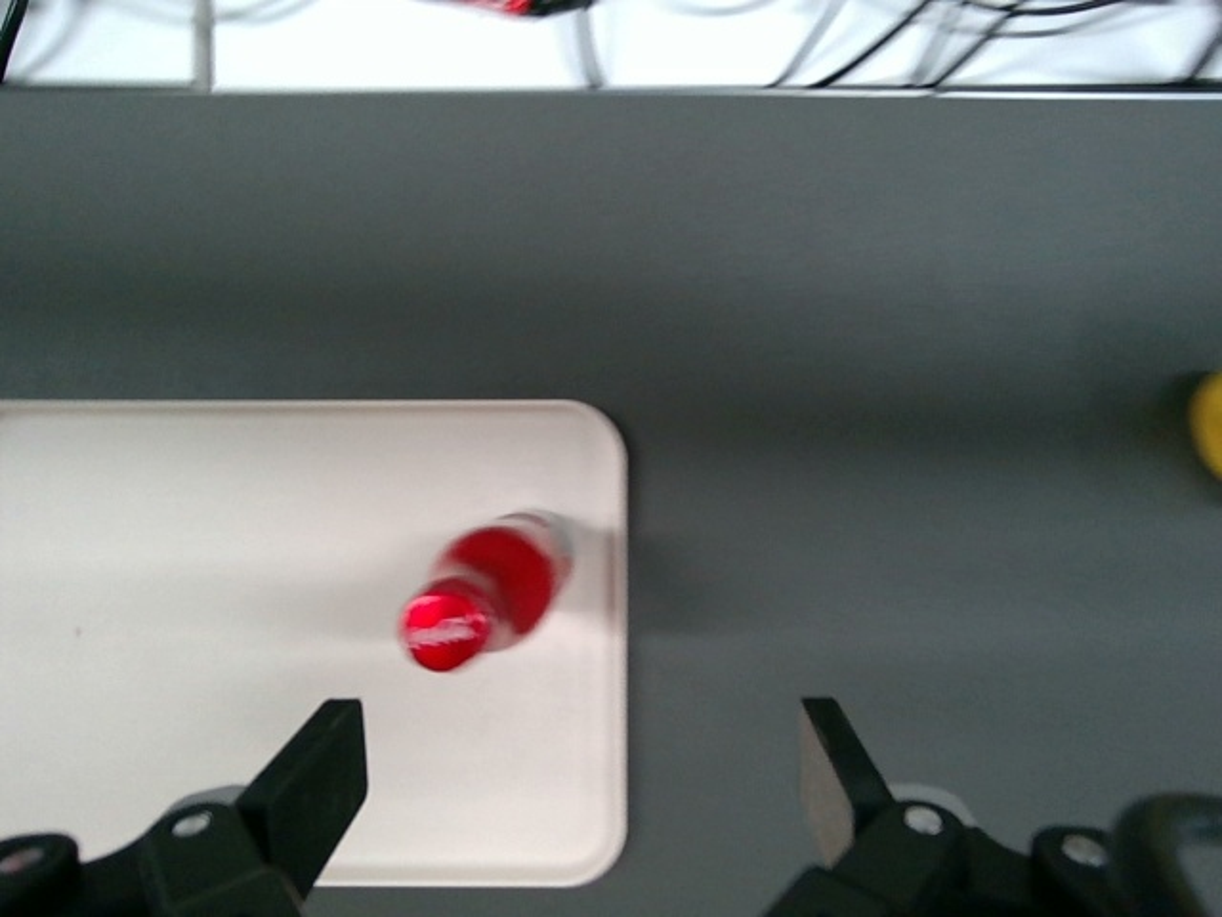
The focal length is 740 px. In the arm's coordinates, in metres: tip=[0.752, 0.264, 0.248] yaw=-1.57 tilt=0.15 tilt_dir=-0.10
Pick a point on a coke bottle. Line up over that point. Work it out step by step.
Coke bottle: pixel (478, 593)
Spot straight below the gripper: (599, 565)
Gap right in the picture ≈ -0.039 m
Gap up in the picture ≈ 0.009 m, after correcting for the viewing angle (in raw pixels, the point is below the landing spot)
Picture right, in the arm's axes = (cos(yaw), sin(yaw)) = (cos(-1.57), sin(-1.57)) = (0.001, -1.000)
Picture up, in the arm's axes = (-sin(yaw), cos(yaw)) = (1.000, 0.001)
Move = gap right · picture right + gap up · picture up = -0.039 · (0.001, -1.000) + 0.009 · (1.000, 0.001) = (0.009, 0.039) m
New position = tip + move = (0.752, 0.264) + (0.009, 0.039) = (0.761, 0.303) m
Distance to move = √(0.009² + 0.039²) = 0.040 m
Already lined up (within 0.02 m)? 0.040 ≥ 0.02, so no
